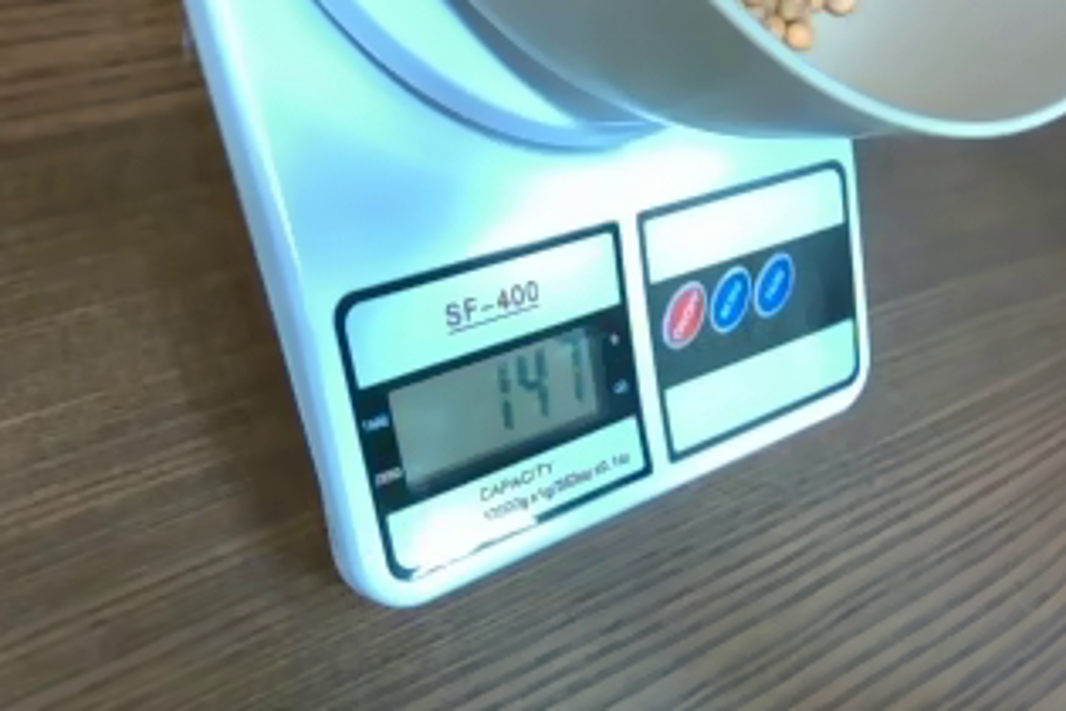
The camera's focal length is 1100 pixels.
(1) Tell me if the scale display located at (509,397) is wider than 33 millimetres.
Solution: No
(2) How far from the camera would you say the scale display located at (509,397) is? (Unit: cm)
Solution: 21.5 centimetres from the camera.
